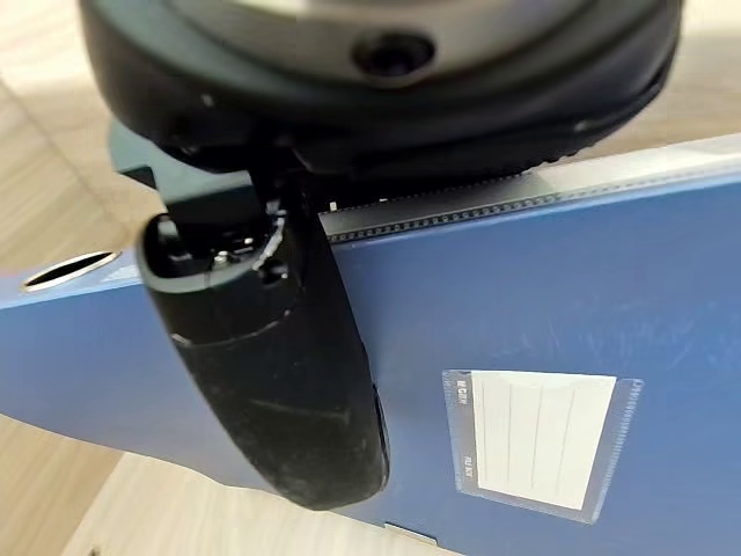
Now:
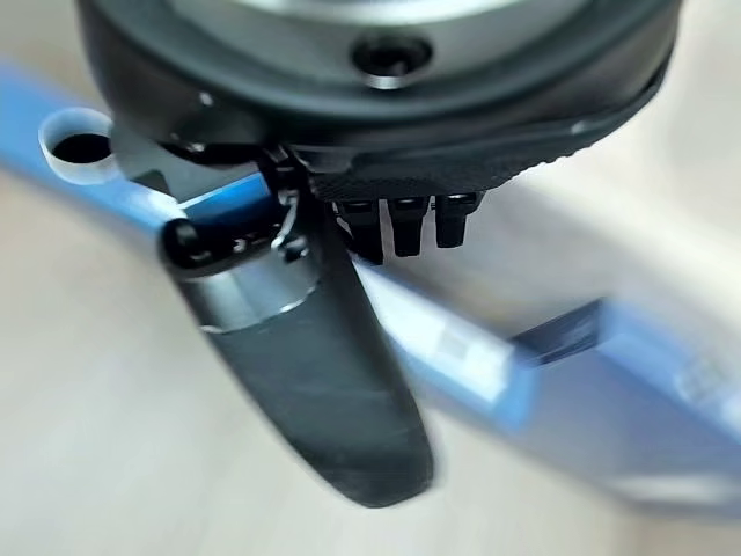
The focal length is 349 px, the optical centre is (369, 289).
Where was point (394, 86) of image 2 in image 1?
moved
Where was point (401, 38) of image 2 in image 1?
moved
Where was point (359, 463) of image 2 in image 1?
on the gripper
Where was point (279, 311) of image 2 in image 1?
moved
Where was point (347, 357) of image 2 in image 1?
moved
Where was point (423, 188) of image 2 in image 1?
on the gripper
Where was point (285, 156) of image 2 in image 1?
on the gripper
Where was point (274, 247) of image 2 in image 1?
moved
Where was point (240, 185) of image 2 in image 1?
moved
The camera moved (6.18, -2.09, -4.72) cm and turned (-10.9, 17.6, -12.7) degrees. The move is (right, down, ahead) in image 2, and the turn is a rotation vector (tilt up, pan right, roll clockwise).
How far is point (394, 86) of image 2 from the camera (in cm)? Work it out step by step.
In image 1: it moved, so can't triangulate
Depth ~ 4.6 cm
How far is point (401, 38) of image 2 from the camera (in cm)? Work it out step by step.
In image 1: it moved, so can't triangulate
Depth ~ 4.5 cm
